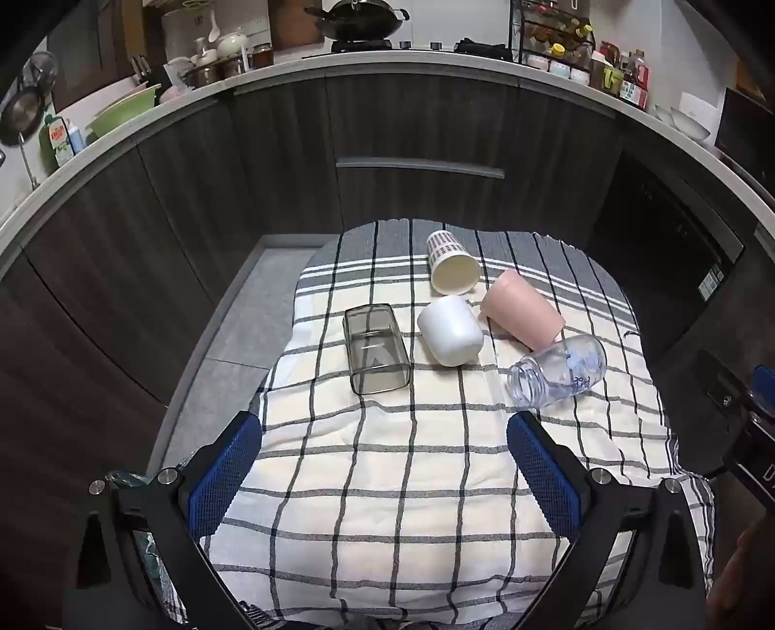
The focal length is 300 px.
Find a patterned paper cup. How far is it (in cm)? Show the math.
Location: (452, 265)
Edges: (428, 264), (476, 259)
Span in the image = sqrt((476 - 428)^2 + (264 - 259)^2) = 48 px
Physical span ≈ 6.8 cm
Depth = focal length * physical span / span in the image = 300 * 6.8 / 48 = 42.5 cm
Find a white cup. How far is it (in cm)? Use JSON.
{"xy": [450, 329], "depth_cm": 32.5}
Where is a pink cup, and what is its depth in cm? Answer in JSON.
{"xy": [522, 315], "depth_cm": 34.4}
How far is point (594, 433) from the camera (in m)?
0.29
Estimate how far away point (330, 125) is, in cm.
80.5
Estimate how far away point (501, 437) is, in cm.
29.9
